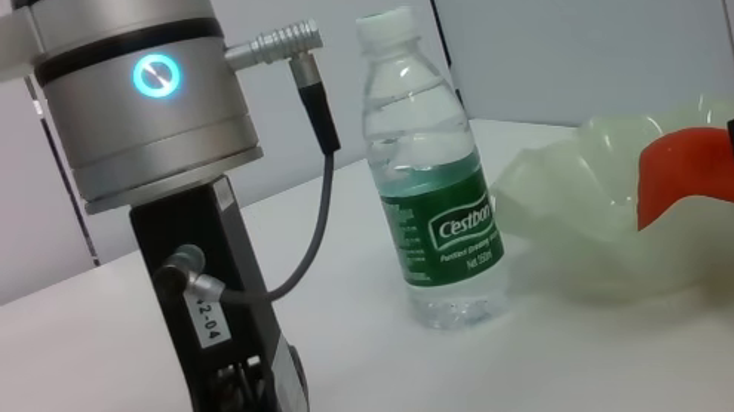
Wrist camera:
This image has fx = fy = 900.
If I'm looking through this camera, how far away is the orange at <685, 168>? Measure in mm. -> around 473 mm
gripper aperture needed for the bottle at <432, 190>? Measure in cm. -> around 5.8 cm
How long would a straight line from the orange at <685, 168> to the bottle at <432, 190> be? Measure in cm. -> around 13.4 cm
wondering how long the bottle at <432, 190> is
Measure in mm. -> around 176 mm
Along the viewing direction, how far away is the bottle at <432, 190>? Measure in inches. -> around 18.8 in
